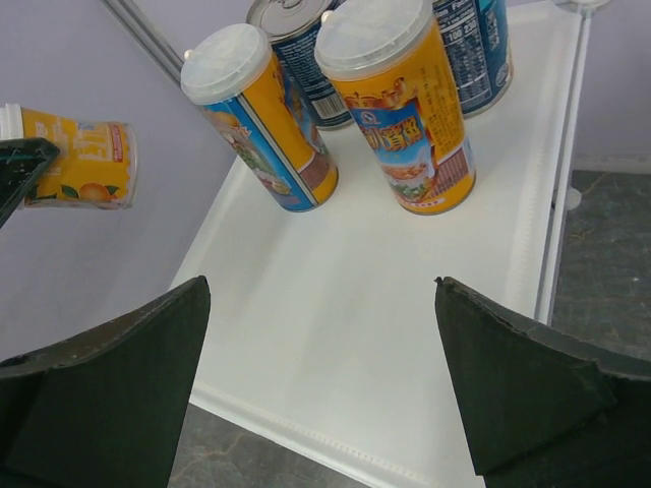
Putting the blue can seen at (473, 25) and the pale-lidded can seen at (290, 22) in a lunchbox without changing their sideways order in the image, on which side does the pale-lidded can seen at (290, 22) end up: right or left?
left
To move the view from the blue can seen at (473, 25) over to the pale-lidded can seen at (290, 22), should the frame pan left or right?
left
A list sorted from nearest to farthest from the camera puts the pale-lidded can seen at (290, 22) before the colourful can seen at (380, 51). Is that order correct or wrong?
wrong
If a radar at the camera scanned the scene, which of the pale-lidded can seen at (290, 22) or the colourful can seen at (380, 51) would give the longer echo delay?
the pale-lidded can
